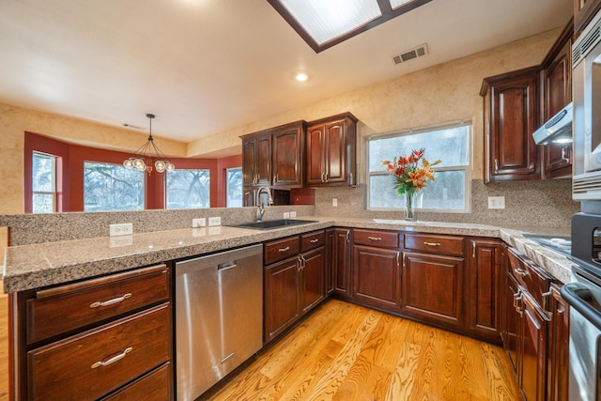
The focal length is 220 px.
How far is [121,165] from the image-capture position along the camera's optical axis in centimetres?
550

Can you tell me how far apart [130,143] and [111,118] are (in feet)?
2.95

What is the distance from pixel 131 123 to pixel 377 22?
4911mm

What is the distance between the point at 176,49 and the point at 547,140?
3.04 metres

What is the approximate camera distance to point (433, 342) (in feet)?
6.02

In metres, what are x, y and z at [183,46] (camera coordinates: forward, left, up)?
(2.23, 1.17, 1.54)

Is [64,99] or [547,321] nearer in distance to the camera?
[547,321]

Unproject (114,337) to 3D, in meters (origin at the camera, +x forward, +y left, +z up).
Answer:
(0.94, 0.79, -0.58)

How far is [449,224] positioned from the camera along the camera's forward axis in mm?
2086

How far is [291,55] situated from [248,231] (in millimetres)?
1885

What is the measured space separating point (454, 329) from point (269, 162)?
9.33 ft

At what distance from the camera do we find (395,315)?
2221mm

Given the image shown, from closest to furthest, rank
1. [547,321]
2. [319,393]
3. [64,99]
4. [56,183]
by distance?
1. [547,321]
2. [319,393]
3. [64,99]
4. [56,183]

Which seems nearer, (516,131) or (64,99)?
(516,131)

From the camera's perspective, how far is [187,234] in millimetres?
1577

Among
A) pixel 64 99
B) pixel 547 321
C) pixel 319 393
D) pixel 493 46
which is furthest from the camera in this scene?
pixel 64 99

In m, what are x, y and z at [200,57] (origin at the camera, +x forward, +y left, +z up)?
(2.41, 1.08, 1.54)

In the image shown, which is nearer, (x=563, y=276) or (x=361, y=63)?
(x=563, y=276)

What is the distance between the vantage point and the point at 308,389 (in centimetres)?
139

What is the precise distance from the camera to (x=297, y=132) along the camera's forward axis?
9.98 ft

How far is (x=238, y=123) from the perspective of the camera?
4.61m

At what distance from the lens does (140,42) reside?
85.7 inches

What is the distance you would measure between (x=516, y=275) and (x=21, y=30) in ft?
14.4
